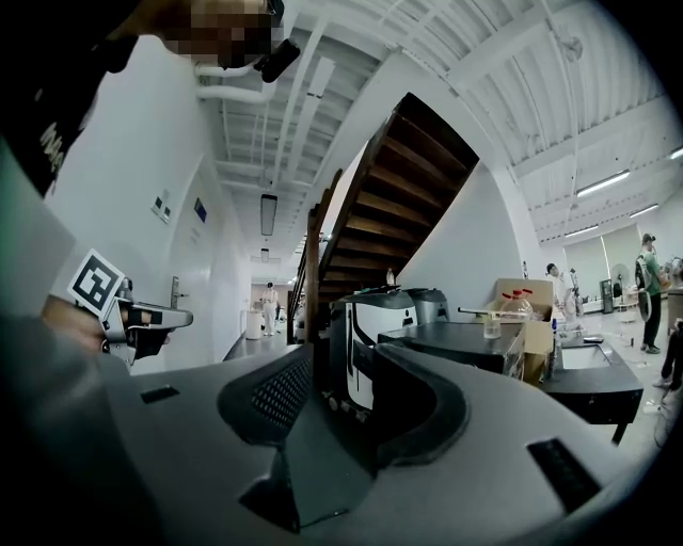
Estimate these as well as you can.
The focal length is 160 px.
Estimate the camera's range to point (464, 173). (Unit: meters) Number only.
1.46
What's the z-distance of point (453, 307) from the camera, in meters? Number only.
1.67
Relative to point (410, 293), how far back does point (395, 269) sit, in meters? Number only.
0.73
